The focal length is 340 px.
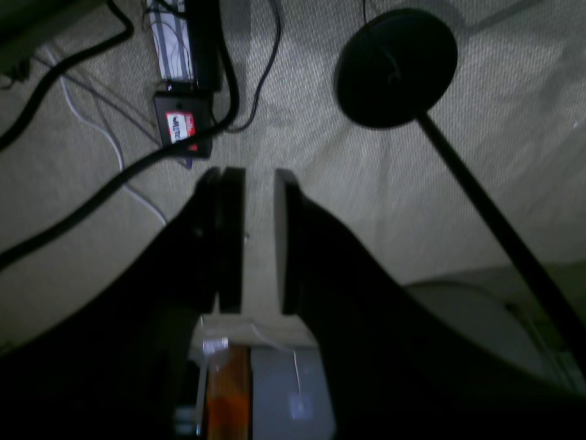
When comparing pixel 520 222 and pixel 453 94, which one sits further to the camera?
pixel 520 222

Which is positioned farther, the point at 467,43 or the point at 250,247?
the point at 250,247

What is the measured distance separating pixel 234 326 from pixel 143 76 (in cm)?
100.3

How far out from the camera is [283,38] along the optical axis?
1.947 feet

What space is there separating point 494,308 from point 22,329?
176.3 centimetres

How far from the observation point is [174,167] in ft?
2.53

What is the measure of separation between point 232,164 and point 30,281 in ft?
2.84

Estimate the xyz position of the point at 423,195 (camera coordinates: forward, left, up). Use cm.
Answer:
(89.9, -32.9, 6.3)

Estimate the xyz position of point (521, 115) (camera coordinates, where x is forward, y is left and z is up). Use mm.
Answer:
(754, -472, 219)

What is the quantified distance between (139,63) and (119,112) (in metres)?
0.12

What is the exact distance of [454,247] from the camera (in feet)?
3.47

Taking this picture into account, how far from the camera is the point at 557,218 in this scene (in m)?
0.99

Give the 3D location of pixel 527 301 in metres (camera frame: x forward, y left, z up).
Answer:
(1.318, -0.847, -0.297)

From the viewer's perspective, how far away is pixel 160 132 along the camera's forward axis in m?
0.60

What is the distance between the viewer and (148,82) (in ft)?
2.04

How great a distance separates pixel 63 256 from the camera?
963 mm

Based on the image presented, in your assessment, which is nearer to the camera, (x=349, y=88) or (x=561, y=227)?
(x=349, y=88)

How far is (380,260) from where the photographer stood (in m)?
1.09

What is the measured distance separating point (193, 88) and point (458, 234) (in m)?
0.83

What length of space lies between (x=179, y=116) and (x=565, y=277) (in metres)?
1.32

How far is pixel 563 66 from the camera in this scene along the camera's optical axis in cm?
68.7
